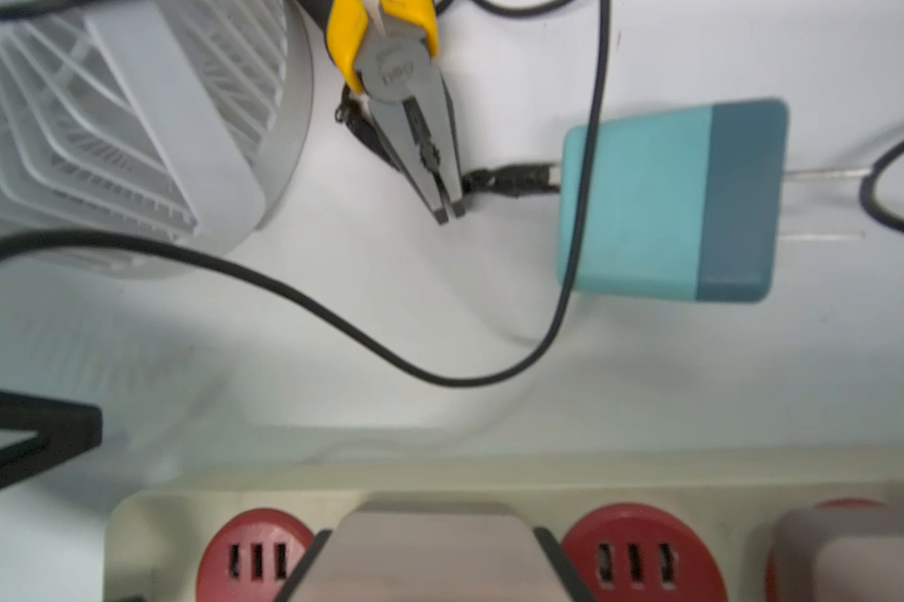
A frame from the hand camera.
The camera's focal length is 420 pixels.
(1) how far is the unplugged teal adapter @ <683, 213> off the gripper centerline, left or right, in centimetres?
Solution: It's 5.6 centimetres to the right.
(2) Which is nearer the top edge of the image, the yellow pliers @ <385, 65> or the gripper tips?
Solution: The yellow pliers @ <385, 65> is nearer the top of the image than the gripper tips.
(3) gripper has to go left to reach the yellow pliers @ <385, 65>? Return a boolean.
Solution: true
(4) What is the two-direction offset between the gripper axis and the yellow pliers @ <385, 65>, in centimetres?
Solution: It's 1.5 centimetres to the left and 9.4 centimetres up in the gripper's frame.
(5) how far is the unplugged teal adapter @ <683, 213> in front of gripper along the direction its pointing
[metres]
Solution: Looks like 0.032 metres.
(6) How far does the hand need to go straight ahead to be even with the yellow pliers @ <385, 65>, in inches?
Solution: I'd say 3.2 inches.
